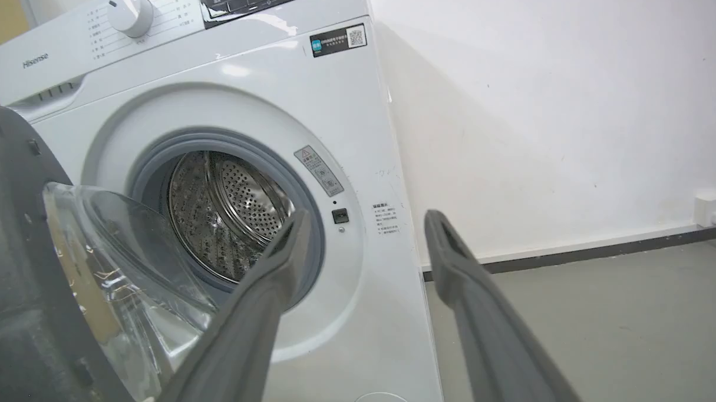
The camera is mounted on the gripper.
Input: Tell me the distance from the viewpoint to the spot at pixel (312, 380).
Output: Estimated at 20.8 inches.
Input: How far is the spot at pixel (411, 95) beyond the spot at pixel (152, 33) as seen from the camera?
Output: The spot at pixel (411, 95) is 17.5 inches farther back.
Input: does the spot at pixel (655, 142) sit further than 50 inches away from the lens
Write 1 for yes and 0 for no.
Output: 0
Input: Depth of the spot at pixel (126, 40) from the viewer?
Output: 15.0 inches, roughly.
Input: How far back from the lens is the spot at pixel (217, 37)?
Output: Estimated at 14.3 inches.
